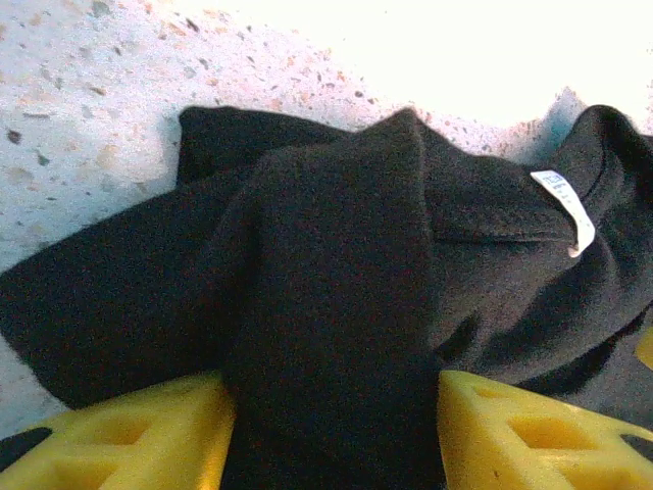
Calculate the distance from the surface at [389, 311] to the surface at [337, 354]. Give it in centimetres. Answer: approx 1.3 centimetres
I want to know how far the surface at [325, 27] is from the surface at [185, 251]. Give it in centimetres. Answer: I get 6.9 centimetres.
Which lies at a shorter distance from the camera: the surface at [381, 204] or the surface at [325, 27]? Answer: The surface at [381, 204] is closer to the camera.
